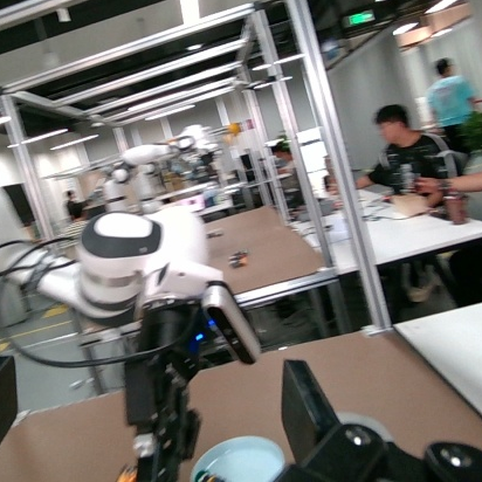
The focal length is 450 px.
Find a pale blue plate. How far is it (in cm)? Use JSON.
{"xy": [241, 459], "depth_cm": 91.3}
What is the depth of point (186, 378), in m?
0.456
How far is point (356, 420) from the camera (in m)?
0.951
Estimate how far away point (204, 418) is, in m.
1.137
